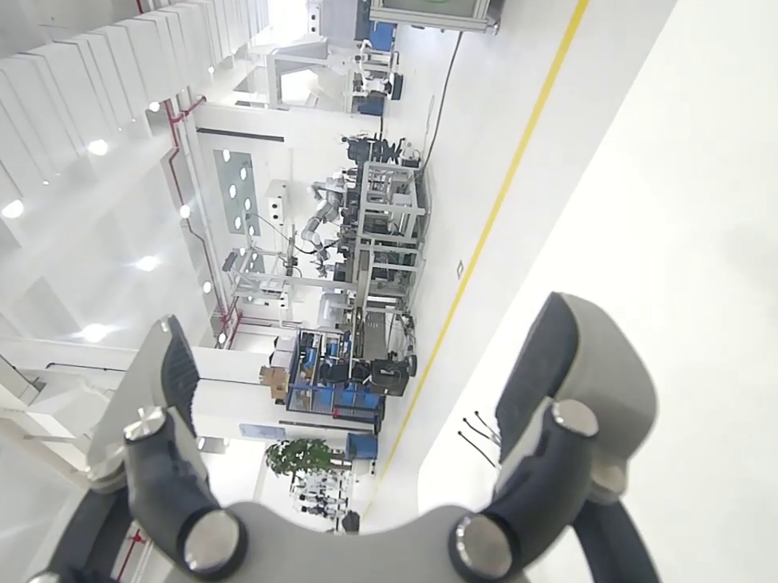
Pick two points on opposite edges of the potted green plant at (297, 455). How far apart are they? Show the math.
True span ~ 111.5 cm
Edges: (266, 461), (333, 450)
Span in pixels = sqrt((333 - 266)**2 + (461 - 450)**2) = 68 px
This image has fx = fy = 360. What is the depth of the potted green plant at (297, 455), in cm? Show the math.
Distance = focal length * true span / span in pixels = 360 * 111.5 / 68 = 590.3 cm
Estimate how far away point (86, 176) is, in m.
4.005
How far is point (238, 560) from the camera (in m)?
0.058
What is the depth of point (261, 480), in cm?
636.2
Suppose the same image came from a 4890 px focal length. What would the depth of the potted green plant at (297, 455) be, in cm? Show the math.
Distance = focal length * true span / span in pixels = 4890 * 111.5 / 68 = 8018.2 cm
